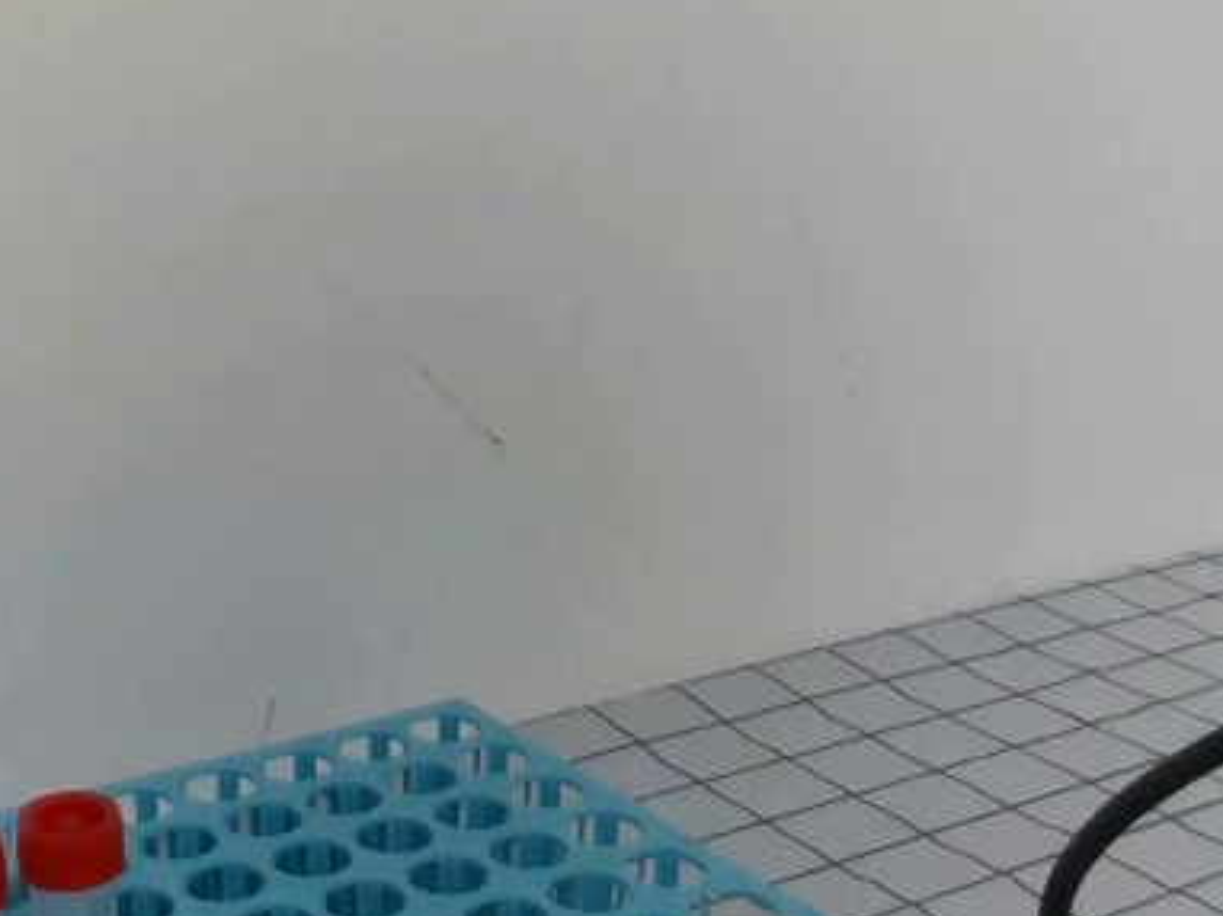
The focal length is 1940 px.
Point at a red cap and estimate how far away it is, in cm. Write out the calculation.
Position in the image: (68, 831)
Endpoints: (17, 840), (123, 840)
Size in the image = 123 - 17 = 106 px
Actual size ≈ 2.9 cm
Depth = focal length · actual size / size in the image = 1940 · 2.9 / 106 = 53.1 cm
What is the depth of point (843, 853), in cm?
78.2
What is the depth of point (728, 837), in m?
0.791
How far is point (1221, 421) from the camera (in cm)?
109.8
